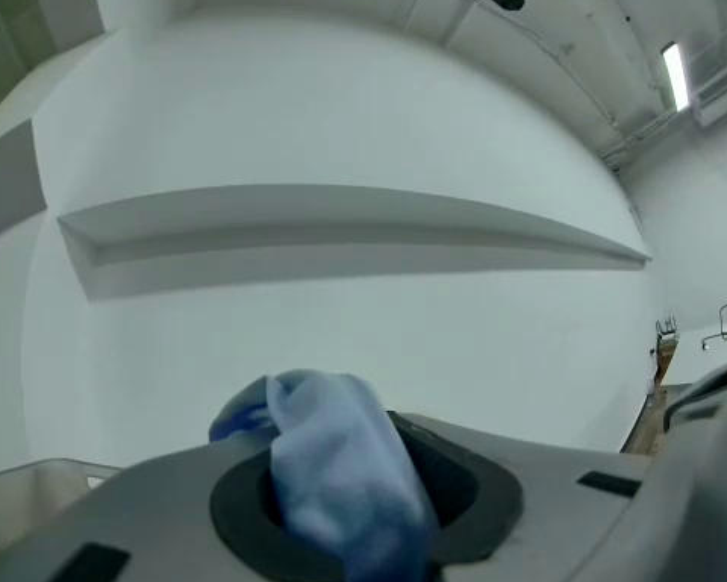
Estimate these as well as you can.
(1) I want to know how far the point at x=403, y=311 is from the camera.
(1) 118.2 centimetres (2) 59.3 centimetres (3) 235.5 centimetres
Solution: (2)
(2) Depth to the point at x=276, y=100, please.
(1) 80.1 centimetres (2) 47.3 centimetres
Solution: (2)
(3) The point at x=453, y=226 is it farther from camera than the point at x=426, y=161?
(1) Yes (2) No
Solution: (1)
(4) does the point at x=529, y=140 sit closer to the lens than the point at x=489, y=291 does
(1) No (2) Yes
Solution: (1)
